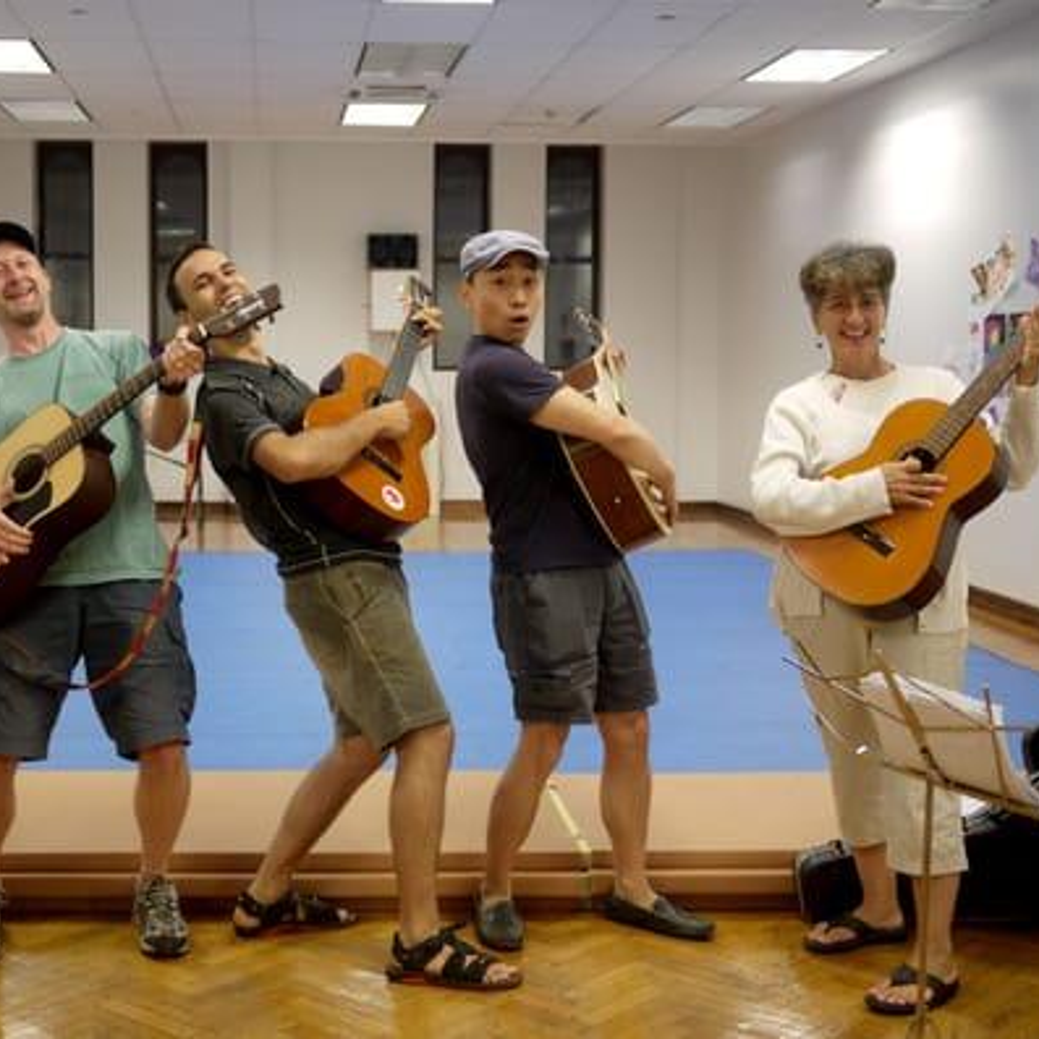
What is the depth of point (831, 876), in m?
3.402
